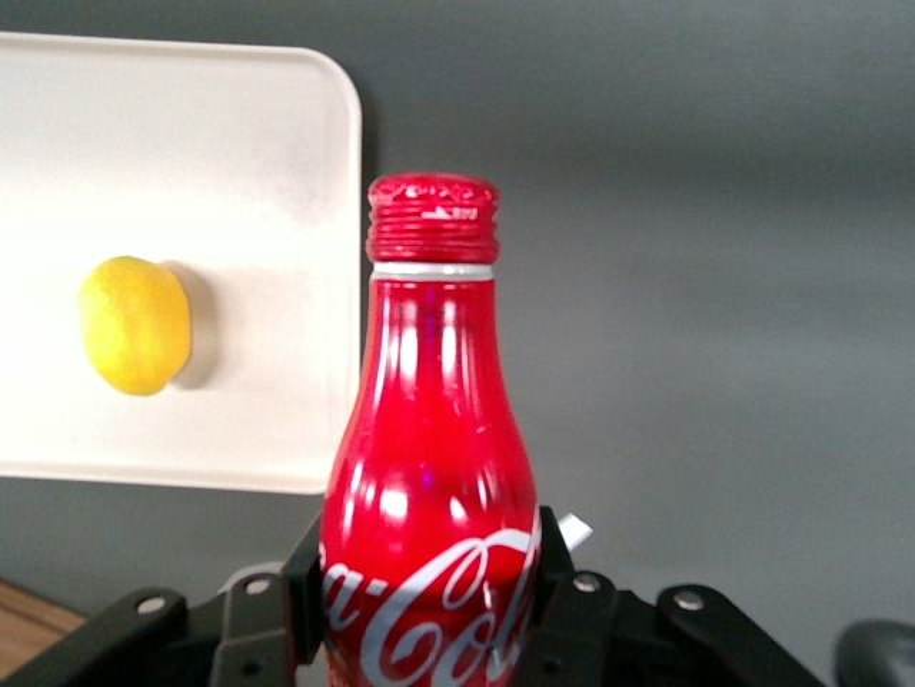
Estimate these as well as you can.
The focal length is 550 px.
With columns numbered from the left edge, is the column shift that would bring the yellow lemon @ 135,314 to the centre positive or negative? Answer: positive
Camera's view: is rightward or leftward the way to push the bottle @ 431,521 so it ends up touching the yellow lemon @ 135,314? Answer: leftward
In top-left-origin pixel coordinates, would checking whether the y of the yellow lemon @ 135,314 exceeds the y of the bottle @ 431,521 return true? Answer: no
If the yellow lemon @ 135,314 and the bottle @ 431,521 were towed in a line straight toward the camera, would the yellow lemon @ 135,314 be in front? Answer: no
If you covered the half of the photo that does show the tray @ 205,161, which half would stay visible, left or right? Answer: right
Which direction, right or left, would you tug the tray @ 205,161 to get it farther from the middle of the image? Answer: left
